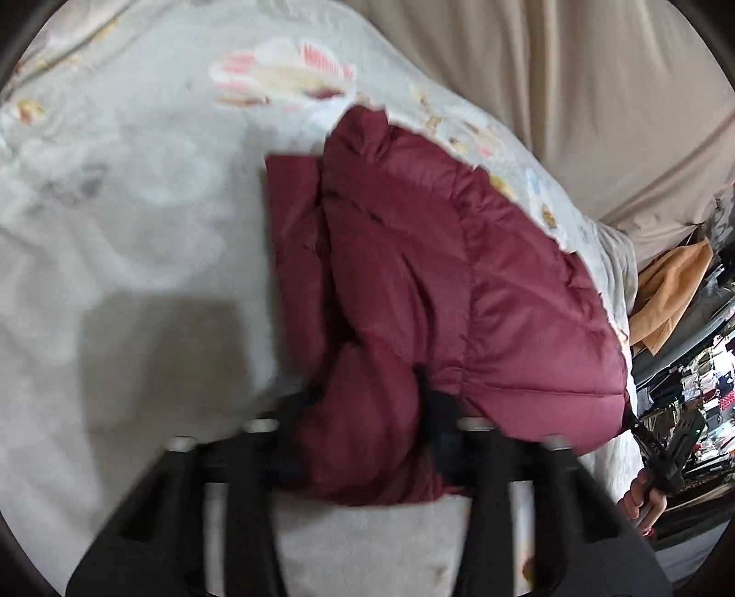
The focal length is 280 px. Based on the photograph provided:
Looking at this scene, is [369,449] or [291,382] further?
[291,382]

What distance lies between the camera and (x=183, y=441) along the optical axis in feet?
0.209

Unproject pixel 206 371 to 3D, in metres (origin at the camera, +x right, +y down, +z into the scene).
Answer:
(-0.071, 0.032, 0.111)

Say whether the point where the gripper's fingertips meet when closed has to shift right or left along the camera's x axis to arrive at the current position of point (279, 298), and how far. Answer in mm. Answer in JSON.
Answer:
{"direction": "left", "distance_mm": 44}

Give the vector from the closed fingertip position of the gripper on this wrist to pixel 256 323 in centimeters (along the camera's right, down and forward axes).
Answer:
(-5.3, -2.3, 0.2)

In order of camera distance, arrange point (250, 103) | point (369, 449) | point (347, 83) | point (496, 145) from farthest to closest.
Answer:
point (496, 145) > point (347, 83) > point (250, 103) > point (369, 449)

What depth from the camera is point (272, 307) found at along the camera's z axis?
0.140 m

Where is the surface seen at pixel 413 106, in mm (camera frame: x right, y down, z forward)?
(68, -270, 331)

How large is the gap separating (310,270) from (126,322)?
93 millimetres

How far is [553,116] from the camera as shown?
15.71 inches

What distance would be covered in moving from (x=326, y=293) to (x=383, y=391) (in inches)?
1.89

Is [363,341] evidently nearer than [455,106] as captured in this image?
Yes

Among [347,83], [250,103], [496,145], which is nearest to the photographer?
[250,103]

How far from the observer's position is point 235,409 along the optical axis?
0.364ft

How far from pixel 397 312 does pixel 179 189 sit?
14.0cm

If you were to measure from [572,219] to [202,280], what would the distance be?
73.8cm

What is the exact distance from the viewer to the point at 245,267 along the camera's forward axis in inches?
5.45

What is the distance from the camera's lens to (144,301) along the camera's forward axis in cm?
10.4

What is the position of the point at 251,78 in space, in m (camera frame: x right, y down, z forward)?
(-0.112, -0.217, 0.202)

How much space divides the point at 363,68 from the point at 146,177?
33.8 cm

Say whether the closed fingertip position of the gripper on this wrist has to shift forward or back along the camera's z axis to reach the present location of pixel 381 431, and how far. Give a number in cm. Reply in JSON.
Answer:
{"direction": "back", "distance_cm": 4.2}

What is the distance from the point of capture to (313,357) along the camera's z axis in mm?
110

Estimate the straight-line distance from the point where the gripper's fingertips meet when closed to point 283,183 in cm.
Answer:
11.5

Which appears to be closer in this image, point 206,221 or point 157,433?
point 157,433

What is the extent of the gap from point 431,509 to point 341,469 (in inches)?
3.89

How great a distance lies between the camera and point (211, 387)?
109mm

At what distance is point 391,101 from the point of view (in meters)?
0.306
